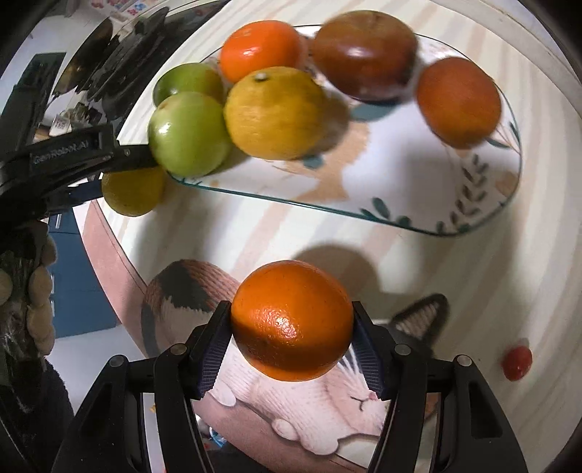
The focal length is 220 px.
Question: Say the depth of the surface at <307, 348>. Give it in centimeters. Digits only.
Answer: 8.3

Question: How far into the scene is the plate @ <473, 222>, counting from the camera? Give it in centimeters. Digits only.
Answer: 8.5

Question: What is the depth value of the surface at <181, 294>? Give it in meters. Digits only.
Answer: 0.175

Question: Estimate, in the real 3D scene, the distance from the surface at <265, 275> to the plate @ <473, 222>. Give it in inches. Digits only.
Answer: 4.2

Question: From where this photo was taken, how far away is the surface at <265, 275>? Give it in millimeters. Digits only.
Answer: 94

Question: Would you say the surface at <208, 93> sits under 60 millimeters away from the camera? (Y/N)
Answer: N.

